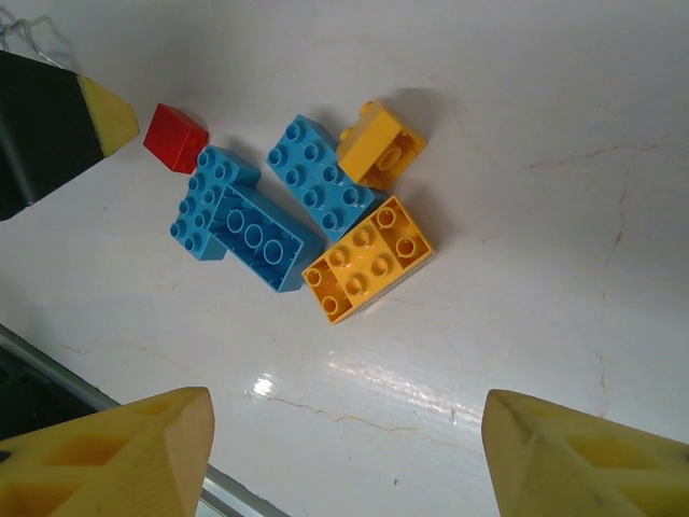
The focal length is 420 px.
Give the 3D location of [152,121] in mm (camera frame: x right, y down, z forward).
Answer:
(-128, -92, 282)

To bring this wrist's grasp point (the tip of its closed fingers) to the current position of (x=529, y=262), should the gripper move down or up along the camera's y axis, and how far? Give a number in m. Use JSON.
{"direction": "up", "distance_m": 0.032}

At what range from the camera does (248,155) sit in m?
0.259

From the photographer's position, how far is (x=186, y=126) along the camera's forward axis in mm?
264

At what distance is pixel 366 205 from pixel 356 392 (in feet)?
0.326

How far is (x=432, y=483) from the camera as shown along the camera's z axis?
20.3cm

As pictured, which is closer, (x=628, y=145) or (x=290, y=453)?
(x=628, y=145)

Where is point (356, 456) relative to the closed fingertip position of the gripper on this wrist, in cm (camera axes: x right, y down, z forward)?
(0.6, 7.2, 13.0)

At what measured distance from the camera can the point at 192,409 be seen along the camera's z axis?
0.083 metres

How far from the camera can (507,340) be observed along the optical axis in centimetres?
18.4

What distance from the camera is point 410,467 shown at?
209 mm

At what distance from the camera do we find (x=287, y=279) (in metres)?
0.218

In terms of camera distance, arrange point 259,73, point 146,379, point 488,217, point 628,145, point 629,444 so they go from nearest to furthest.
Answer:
point 629,444 → point 628,145 → point 488,217 → point 259,73 → point 146,379

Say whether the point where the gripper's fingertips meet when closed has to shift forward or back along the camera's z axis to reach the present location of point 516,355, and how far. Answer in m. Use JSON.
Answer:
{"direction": "forward", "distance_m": 0.088}

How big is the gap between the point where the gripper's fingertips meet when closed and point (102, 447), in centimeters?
4.8

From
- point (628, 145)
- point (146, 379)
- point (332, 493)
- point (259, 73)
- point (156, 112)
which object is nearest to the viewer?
point (628, 145)

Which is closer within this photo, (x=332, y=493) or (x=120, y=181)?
(x=332, y=493)

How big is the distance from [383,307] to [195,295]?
14.0 centimetres

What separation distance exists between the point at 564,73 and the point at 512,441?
0.154 m

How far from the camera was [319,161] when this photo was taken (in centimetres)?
20.9

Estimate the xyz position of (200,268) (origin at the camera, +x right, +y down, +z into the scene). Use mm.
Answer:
(-95, 7, 283)

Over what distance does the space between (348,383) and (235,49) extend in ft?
0.701

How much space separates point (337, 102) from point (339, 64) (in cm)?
2.1

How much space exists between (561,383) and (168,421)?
0.158 m

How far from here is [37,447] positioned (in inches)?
2.59

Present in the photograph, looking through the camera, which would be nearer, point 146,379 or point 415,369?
point 415,369

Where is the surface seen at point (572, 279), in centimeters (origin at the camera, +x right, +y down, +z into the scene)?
(9.3, 0.9, 17.1)
